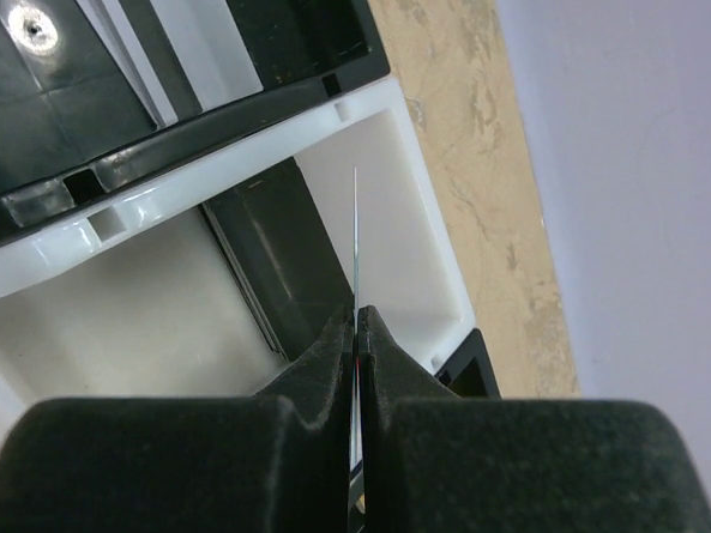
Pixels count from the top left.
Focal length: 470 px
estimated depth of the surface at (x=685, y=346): 17.1 inches
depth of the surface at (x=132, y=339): 7.5 inches
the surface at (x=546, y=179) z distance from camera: 17.6 inches
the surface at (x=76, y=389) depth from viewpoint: 7.0 inches
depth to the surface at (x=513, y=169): 15.9 inches
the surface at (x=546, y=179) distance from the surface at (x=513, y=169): 2.5 inches
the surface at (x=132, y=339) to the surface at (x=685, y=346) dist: 18.6 inches
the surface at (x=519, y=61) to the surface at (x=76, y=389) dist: 16.3 inches
